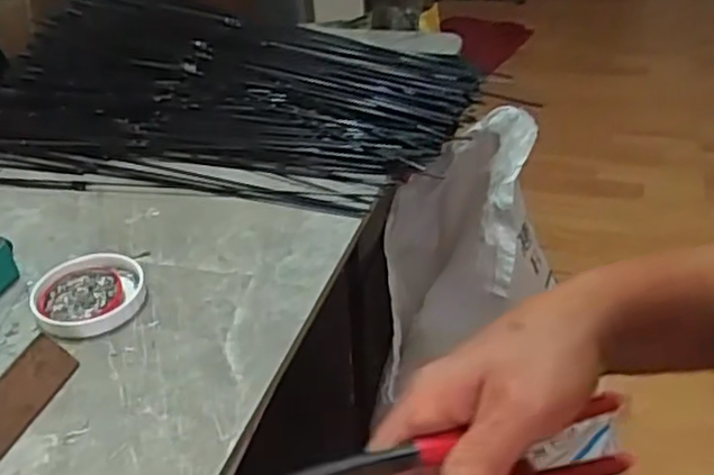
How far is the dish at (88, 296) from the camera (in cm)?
58.9
